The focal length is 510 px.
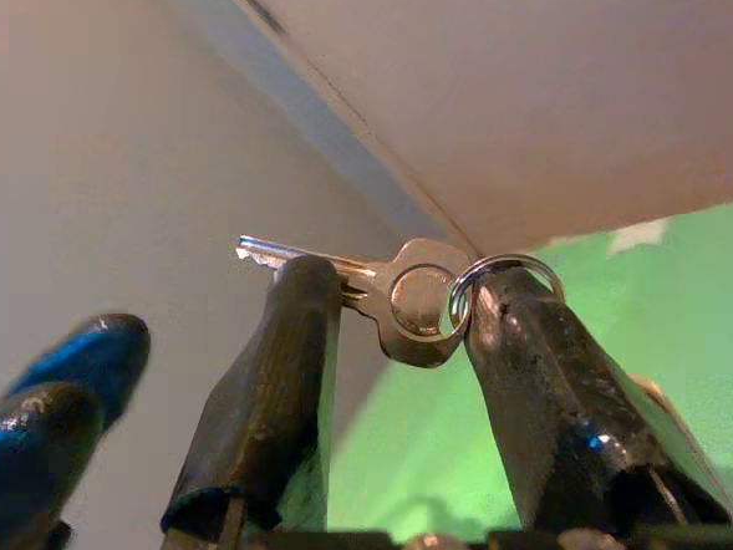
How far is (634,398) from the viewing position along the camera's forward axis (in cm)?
6.1

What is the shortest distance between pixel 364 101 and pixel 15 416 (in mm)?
873

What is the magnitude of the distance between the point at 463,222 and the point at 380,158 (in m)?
0.207

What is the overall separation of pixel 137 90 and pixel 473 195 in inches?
24.51

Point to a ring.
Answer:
(507, 260)

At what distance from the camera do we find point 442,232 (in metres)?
1.041

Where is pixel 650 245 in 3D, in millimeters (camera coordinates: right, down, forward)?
(252, -26, 447)

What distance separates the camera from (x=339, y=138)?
98.7 centimetres

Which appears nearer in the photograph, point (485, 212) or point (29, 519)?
point (29, 519)

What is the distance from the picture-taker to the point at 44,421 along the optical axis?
4.52 inches

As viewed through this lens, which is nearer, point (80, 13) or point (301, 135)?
point (80, 13)

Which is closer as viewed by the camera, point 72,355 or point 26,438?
point 26,438

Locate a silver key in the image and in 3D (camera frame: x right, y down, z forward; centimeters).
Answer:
(405, 301), at (0.8, 0.5, 10.2)

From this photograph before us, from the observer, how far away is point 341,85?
0.908 m

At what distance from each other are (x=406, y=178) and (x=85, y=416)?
0.903 metres

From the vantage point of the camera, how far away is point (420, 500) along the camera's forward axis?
412mm

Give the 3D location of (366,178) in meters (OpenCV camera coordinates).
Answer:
(0.000, -0.196, 1.022)

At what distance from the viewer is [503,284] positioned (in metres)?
0.088

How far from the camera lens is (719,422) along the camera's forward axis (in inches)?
11.50
